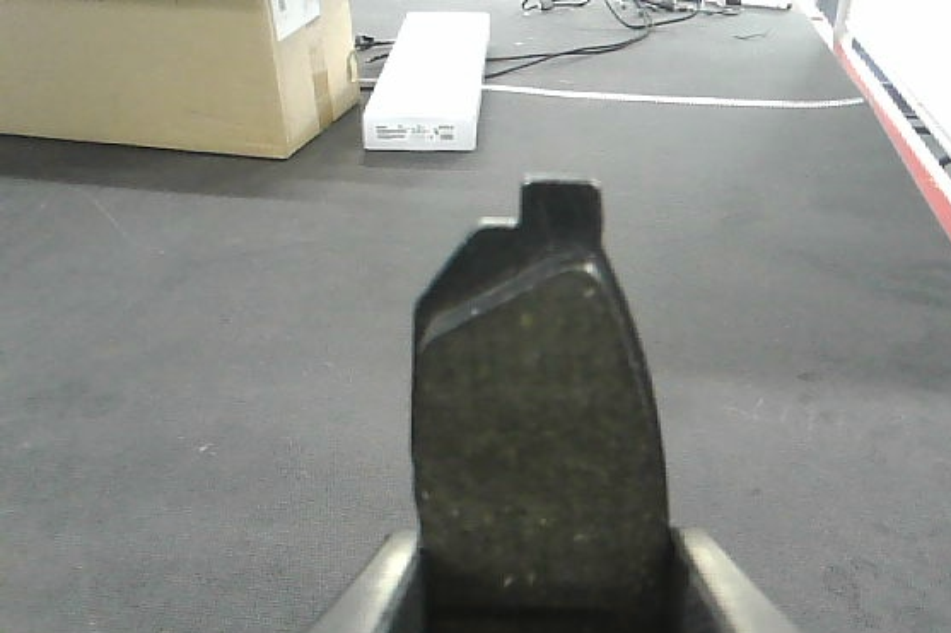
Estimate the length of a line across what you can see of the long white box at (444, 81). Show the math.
Real size ≈ 14.0 cm
Opposite edges: (378, 81), (482, 81)
Size in pixels = 482 - 378 = 104 px
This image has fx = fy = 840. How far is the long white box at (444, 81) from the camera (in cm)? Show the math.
Distance from the camera = focal length × real size / size in pixels = 840 × 14.0 / 104 = 113.1 cm
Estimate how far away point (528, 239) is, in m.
0.111
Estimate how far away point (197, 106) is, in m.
1.008
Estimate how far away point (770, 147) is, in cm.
110.2
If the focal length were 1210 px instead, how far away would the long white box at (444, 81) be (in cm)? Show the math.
Distance from the camera = focal length × real size / size in pixels = 1210 × 14.0 / 104 = 162.9 cm
